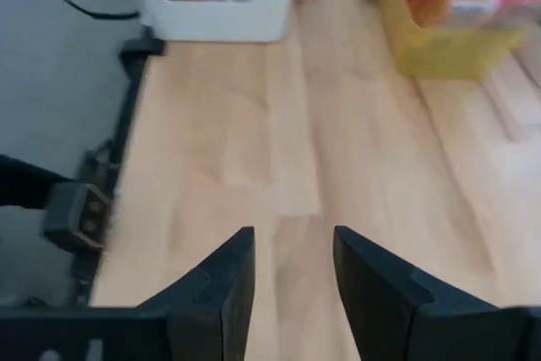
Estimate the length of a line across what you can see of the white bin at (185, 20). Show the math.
Physical size ≈ 20.4 cm
Edges: (142, 21), (286, 21)
Apparent size = 286 − 142 = 144 px
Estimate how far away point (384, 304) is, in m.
0.07
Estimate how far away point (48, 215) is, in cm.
24.1
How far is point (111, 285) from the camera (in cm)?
26.5
